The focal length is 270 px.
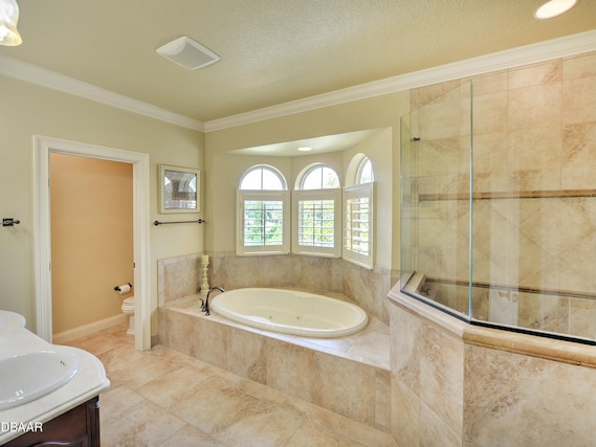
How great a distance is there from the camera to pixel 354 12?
150 cm

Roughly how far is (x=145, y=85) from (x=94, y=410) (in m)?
2.40

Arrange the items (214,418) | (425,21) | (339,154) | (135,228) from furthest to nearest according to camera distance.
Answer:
(339,154) > (135,228) > (214,418) > (425,21)

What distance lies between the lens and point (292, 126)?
9.29ft

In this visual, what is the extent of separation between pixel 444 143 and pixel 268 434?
2482mm

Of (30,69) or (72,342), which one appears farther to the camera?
(72,342)

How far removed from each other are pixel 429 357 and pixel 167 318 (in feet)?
8.48

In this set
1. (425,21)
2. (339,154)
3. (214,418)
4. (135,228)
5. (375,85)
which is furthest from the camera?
(339,154)

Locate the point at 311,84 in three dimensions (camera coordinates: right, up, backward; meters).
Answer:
(0.11, 1.20, -2.36)

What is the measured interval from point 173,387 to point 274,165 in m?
2.65

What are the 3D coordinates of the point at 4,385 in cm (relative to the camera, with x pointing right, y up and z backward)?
(-120, -67, -110)

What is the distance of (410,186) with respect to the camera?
2.30m

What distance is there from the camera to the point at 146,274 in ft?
9.29

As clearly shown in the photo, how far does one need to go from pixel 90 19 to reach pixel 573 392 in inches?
116

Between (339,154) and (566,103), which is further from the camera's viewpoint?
(339,154)

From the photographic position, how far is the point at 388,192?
7.91ft

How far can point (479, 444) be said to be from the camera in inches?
48.2

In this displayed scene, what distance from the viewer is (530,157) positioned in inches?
74.3

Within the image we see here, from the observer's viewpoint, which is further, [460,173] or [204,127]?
[204,127]

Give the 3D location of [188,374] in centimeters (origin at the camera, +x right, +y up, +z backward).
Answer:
(-101, -138, -247)

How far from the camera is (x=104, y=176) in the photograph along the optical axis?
3392 millimetres

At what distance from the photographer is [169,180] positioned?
3030mm

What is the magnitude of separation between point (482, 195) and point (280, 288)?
95.6 inches
